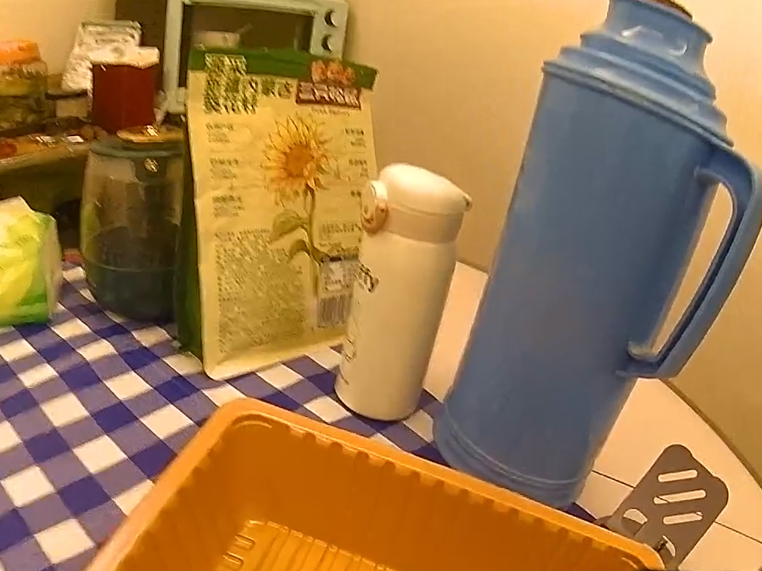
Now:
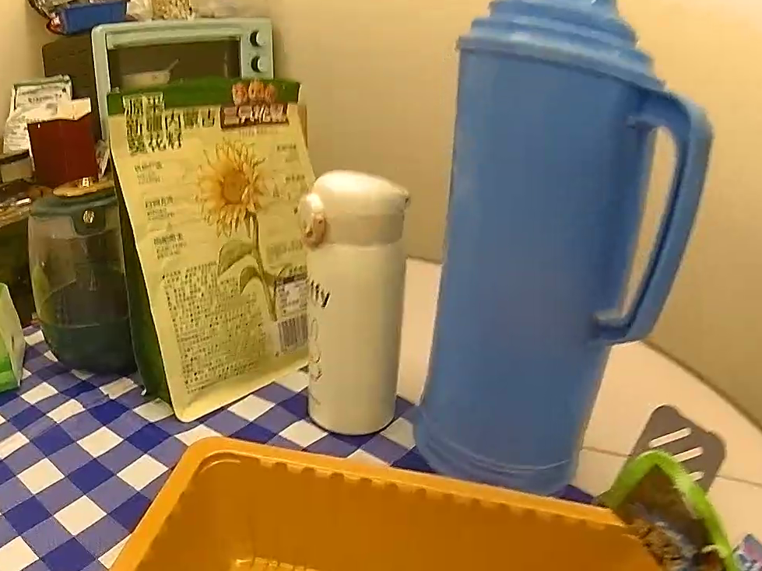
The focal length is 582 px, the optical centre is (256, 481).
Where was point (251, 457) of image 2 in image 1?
[282, 423]
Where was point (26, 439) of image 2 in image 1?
[54, 372]
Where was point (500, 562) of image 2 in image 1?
[501, 564]
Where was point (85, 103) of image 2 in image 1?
[152, 53]
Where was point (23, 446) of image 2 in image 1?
[50, 379]
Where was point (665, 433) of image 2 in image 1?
[672, 471]
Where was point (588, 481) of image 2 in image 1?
[591, 503]
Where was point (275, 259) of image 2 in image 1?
[325, 237]
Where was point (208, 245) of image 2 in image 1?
[264, 212]
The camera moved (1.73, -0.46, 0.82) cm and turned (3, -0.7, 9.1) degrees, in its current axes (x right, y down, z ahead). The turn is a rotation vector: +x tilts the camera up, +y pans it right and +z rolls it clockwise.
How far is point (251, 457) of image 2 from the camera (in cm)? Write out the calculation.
In image 1: (282, 423)
Lens distortion: small
Without the rotation = (282, 423) rotated by (-3, 0.7, -9.1) degrees = (282, 450)
Parallax in x = 282 − 251 = 31 px
Pixels from centre = 282 − 256 = 26 px
Depth = (focal length × move right − pixels from centre × move ahead) / parallax = (582 × 1.73 − 26 × 0.82) / 31 = (1006.86 − 21.32) / 31 = 985.54 / 31 = 31.8 cm
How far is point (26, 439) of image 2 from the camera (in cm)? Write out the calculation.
In image 1: (54, 372)
Lens distortion: too large to triangulate
Depth by eye ≈ 44.7 cm
